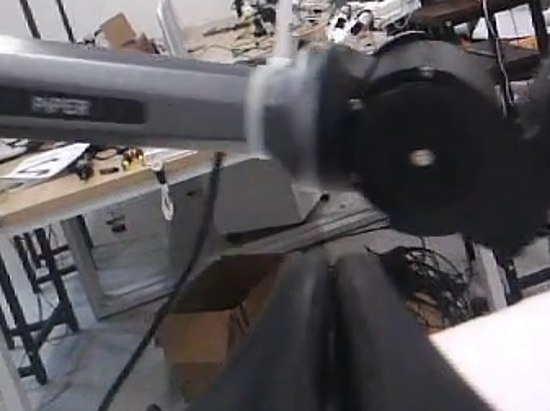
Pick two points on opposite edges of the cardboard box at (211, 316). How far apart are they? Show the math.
Physical size ≈ 42.5 cm
Edge pixels: (172, 369), (259, 254)
Apparent size = √((259 - 172)² + (369 - 254)²) = 144 px
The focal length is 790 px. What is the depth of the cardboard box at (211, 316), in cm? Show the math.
Distance from the camera = focal length · physical size / apparent size = 790 · 42.5 / 144 = 233.2 cm
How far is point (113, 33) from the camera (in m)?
2.248
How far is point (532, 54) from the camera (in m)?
2.188
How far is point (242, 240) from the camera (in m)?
3.311
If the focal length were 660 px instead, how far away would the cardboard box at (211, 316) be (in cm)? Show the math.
Distance from the camera = focal length · physical size / apparent size = 660 · 42.5 / 144 = 194.8 cm
